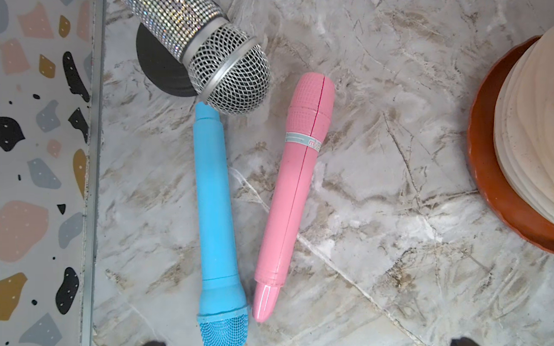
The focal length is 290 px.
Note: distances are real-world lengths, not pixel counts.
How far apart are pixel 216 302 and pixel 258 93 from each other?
179 millimetres

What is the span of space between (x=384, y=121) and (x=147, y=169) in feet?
0.887

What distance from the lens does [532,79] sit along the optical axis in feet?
0.689

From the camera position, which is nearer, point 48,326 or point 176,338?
point 176,338

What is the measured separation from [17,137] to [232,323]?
0.958 feet

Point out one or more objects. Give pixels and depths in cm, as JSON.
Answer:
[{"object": "terracotta saucer", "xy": [494, 192], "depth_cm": 27.0}]

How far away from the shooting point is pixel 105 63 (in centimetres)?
37.8

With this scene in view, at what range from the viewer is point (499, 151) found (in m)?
0.251

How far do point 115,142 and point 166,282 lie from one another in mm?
162

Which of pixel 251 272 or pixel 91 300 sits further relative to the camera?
pixel 91 300

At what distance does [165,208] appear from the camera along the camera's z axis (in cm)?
33.2

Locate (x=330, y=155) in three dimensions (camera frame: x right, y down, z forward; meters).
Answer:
(0.060, -0.017, 0.312)

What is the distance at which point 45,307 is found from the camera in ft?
1.114

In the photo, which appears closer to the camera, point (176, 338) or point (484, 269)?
point (484, 269)

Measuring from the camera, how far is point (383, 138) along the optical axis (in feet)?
1.001

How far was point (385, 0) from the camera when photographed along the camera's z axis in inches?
13.07

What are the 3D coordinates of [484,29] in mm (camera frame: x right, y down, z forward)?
(235, -152, 307)

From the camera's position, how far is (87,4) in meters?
0.432
